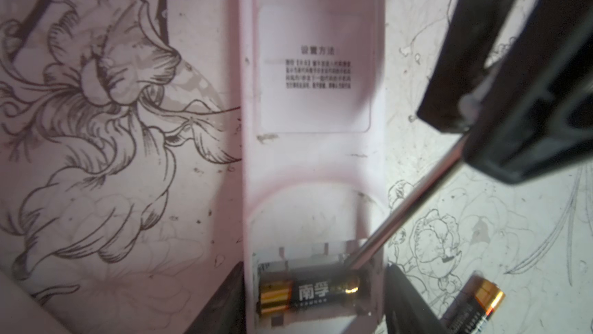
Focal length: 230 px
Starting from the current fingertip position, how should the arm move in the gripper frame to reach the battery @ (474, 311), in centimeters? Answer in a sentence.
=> Along the gripper's own axes, the battery @ (474, 311) is offset from the fingertips by 7.8 cm to the right, 3.0 cm down and 0.5 cm forward.
